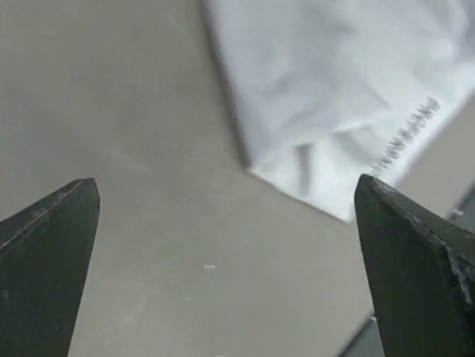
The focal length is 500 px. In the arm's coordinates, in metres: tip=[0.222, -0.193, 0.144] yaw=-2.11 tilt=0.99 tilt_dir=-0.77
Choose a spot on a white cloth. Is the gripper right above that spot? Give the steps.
White cloth: at (358, 32)
Where the gripper would land: (149, 181)
Error right in the image ≈ 0.131 m
Error up in the image ≈ 0.092 m
Image right, in the arm's axes = (cos(yaw), sin(yaw)) = (cos(-2.11), sin(-2.11)) = (-0.513, -0.858)
Image up, in the arm's axes = (-sin(yaw), cos(yaw)) = (0.858, -0.513)
Move = error right × image right + error up × image up = 0.131 × (-0.513, -0.858) + 0.092 × (0.858, -0.513) = (0.012, -0.160) m
Target = tip + move = (0.222, -0.193) + (0.012, -0.160) = (0.234, -0.353) m
Distance to move = √(0.012² + (-0.160)²) = 0.160 m
Lined up (within 0.02 m)? 0.160 ≥ 0.02, so no
